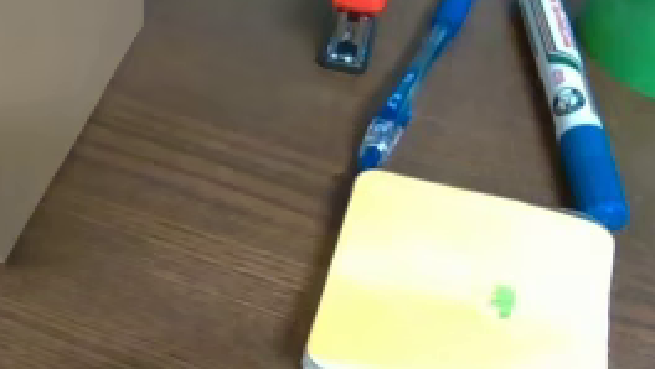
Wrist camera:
more distant of the spot at x=217, y=169 / the spot at x=542, y=330	The spot at x=217, y=169.
the spot at x=3, y=177 depth	22.6 cm.
camera-to-spot at x=219, y=310 distance	24.6 cm.
